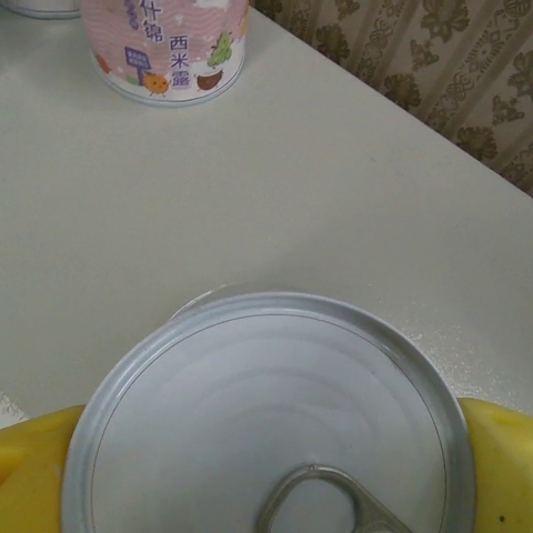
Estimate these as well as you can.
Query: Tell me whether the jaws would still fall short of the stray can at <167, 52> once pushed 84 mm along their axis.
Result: yes
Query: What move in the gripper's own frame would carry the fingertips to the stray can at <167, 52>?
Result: left: 43 mm / up: 74 mm / forward: 124 mm
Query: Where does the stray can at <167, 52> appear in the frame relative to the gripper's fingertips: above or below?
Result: above
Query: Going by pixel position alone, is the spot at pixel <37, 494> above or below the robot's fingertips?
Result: below
